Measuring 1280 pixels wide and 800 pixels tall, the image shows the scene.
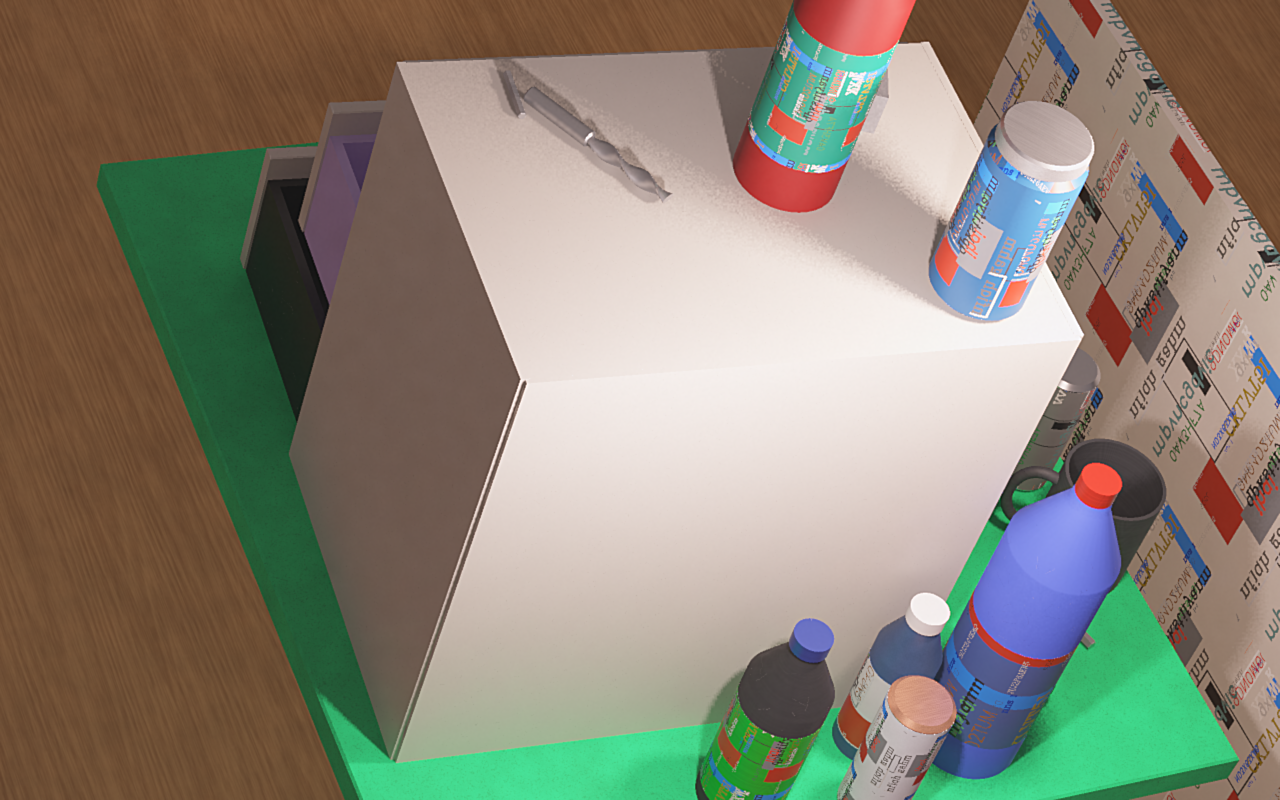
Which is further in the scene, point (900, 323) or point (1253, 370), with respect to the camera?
point (1253, 370)

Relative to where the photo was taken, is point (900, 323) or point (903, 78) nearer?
point (900, 323)

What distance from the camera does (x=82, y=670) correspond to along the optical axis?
137.61 inches

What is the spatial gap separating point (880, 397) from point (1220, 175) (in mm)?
738

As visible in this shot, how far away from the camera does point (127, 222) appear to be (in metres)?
2.760

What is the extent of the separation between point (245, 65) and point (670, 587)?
1926 mm

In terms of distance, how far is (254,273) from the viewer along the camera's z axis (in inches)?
107.32

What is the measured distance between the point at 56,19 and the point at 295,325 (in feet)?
5.333

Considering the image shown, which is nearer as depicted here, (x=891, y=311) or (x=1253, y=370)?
(x=891, y=311)

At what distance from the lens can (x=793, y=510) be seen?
2376 mm

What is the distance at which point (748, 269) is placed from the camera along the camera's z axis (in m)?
2.288

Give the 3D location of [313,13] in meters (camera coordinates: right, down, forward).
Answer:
(-0.417, -0.493, 4.271)

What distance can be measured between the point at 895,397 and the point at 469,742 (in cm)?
42.9

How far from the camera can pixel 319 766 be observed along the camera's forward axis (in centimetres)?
349.1

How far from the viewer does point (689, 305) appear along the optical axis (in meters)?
2.250

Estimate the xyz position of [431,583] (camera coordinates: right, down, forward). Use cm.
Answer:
(-14.7, 12.9, 235.2)

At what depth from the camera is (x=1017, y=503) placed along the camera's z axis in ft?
9.209

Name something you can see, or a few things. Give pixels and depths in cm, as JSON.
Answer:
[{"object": "can", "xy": [900, 741], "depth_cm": 245.3}, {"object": "bottle", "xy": [1027, 621], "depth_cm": 245.7}]
